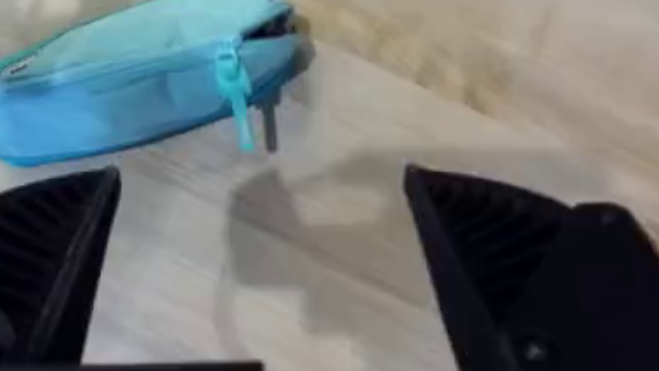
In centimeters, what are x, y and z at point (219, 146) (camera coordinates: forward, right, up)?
(43.5, -7.7, 2.7)

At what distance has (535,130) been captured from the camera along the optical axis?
0.440 metres

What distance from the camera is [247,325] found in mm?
439

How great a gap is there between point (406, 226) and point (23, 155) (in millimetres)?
254

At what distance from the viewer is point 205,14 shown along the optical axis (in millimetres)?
362

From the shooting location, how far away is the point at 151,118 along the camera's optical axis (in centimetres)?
36.6

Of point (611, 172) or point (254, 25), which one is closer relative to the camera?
point (254, 25)

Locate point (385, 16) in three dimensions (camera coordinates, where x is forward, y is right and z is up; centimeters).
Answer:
(43.6, 3.8, 11.7)

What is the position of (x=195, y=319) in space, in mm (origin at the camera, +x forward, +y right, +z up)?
(438, -93, -92)

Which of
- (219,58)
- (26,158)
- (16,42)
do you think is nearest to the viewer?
(219,58)

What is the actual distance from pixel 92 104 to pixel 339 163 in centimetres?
16.9

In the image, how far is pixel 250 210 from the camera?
17.20 inches

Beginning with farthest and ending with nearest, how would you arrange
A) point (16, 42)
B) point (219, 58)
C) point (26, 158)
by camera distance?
point (16, 42)
point (26, 158)
point (219, 58)

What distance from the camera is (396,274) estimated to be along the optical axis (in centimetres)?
44.0

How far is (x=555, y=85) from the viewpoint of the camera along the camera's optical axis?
0.439 m

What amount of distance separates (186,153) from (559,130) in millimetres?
251

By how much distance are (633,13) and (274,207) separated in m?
0.272

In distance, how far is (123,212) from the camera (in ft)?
1.426

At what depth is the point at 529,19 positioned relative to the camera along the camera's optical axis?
438 mm

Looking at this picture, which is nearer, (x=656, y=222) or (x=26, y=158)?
(x=26, y=158)

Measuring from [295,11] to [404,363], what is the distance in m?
0.249

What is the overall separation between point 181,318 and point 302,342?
3.32 inches

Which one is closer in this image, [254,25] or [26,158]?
[254,25]
